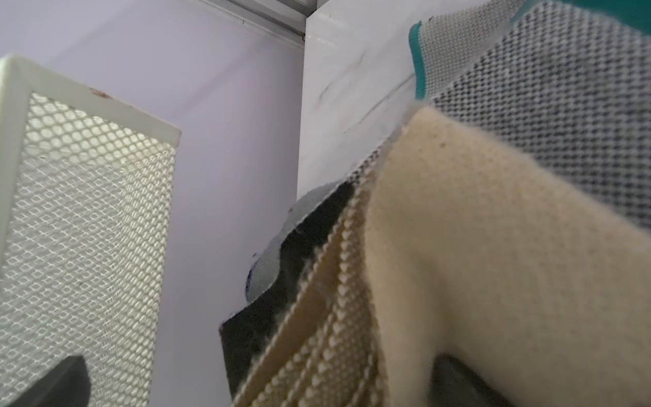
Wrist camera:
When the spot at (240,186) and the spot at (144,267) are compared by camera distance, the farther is the spot at (240,186).
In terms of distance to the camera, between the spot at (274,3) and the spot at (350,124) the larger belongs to the spot at (274,3).
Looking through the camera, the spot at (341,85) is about 27 cm away.
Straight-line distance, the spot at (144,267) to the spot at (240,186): 19 cm.
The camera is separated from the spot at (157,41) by 26 cm.
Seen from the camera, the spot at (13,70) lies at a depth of 8 cm.
